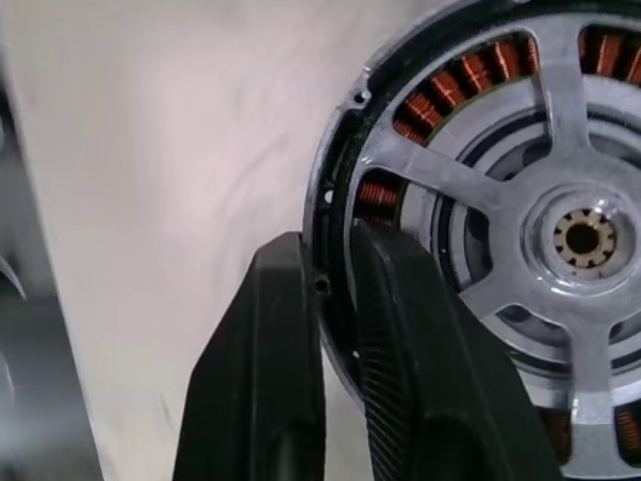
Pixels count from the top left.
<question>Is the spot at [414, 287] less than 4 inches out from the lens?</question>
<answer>Yes.</answer>
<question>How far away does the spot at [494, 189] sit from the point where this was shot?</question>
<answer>Roughly 9.5 centimeters.</answer>
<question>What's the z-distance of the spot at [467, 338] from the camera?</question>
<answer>Roughly 6.8 centimeters.</answer>
